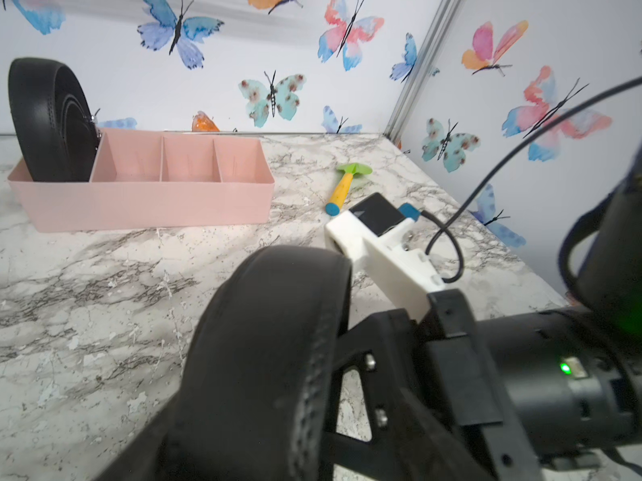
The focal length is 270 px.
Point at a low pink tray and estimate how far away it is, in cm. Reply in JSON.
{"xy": [183, 195], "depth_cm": 33.9}
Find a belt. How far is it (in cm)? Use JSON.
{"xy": [56, 133], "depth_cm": 26.5}
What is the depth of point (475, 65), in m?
0.606
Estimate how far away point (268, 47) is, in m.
0.540
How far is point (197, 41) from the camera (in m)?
0.487
